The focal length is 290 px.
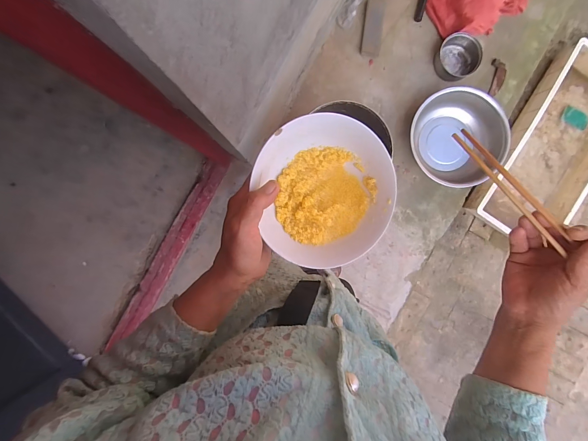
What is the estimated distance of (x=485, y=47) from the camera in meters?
1.110

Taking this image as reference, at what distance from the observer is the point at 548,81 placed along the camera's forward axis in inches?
44.75

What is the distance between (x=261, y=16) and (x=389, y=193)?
43.8 cm

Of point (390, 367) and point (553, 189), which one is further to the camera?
point (553, 189)

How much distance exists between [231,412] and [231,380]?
19mm

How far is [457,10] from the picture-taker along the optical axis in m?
1.076

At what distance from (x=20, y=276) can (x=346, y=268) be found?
3.734 ft

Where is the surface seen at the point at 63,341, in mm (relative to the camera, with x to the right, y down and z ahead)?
(-783, 410, 1047)

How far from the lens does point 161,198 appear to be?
1089 mm

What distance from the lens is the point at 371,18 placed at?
106.9cm

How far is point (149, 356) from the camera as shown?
0.928 ft

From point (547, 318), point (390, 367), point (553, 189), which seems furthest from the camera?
point (553, 189)

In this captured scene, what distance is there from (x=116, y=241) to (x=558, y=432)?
2.035 metres

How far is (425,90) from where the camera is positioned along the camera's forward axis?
1.149 m

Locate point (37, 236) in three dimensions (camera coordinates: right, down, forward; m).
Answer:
(-0.865, 0.054, 1.032)

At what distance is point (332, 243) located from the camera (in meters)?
0.333

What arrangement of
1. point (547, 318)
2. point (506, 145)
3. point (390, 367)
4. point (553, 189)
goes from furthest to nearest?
point (553, 189) > point (506, 145) > point (547, 318) > point (390, 367)

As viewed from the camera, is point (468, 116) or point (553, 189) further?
point (553, 189)

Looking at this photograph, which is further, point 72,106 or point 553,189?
point 553,189

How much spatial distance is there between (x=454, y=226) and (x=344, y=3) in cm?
99.9

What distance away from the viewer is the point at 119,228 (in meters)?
1.078

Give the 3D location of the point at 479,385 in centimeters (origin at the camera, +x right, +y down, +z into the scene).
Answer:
(21.8, 19.3, 33.5)

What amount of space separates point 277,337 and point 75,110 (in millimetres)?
1275
